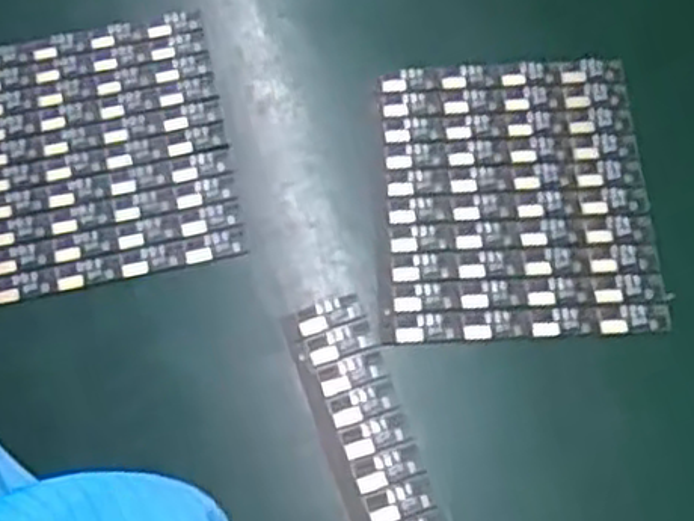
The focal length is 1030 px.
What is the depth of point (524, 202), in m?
0.315
